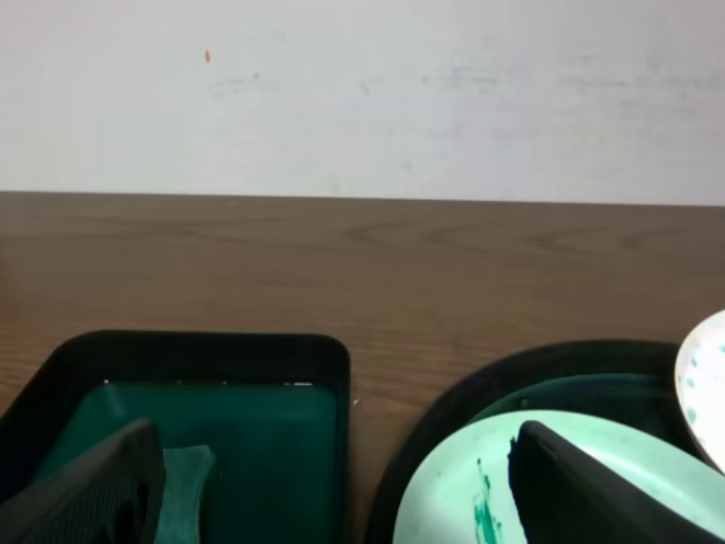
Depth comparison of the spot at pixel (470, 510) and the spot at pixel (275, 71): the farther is the spot at pixel (275, 71).
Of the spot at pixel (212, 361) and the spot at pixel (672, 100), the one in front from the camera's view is the spot at pixel (212, 361).
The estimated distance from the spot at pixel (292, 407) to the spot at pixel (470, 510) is 4.9 in.
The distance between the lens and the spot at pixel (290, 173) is 23.4 in.
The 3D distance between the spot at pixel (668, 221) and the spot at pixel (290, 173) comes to 17.1 in.
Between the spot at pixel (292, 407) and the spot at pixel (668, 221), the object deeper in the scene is the spot at pixel (668, 221).
